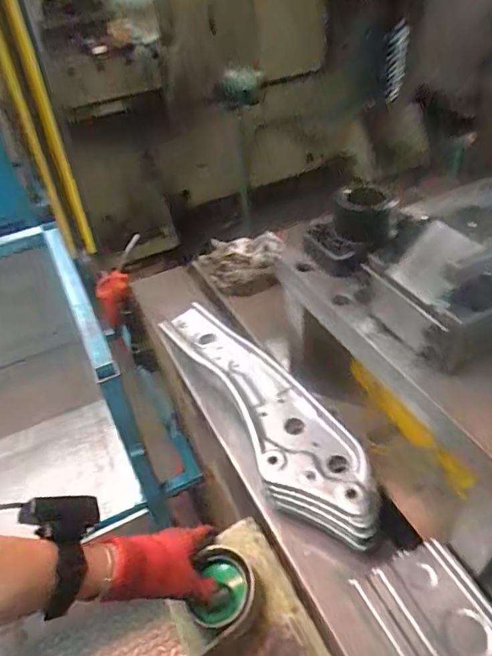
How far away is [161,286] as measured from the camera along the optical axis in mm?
1006

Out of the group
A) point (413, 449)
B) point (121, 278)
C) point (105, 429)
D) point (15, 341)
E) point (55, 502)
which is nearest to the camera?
point (55, 502)

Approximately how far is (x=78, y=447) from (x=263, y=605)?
0.83 m

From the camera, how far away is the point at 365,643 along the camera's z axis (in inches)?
20.56

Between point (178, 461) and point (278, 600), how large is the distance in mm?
818

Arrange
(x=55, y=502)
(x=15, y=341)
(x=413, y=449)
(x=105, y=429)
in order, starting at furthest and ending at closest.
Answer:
(x=15, y=341)
(x=105, y=429)
(x=413, y=449)
(x=55, y=502)

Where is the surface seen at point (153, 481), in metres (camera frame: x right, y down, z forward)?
(-0.204, 0.339, 1.092)

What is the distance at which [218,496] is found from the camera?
3.678 feet

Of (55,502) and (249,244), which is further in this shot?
(249,244)

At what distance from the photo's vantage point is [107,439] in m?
1.24

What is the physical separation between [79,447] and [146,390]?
0.23 m

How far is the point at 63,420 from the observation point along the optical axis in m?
1.28

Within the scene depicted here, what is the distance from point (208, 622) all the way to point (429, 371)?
356mm

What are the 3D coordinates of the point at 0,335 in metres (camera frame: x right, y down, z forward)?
(-0.683, 0.020, 1.376)

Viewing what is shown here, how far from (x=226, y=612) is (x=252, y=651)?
0.04 meters

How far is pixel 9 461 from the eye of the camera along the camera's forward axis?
4.076ft

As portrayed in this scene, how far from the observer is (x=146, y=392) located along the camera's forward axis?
124.1cm

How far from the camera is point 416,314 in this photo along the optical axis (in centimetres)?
47.1

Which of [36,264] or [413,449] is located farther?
[36,264]

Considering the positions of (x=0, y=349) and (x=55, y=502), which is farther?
(x=0, y=349)

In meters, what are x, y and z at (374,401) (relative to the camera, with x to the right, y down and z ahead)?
(0.169, 0.097, 0.653)

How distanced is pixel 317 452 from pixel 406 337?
0.19 m

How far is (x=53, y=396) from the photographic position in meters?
1.40
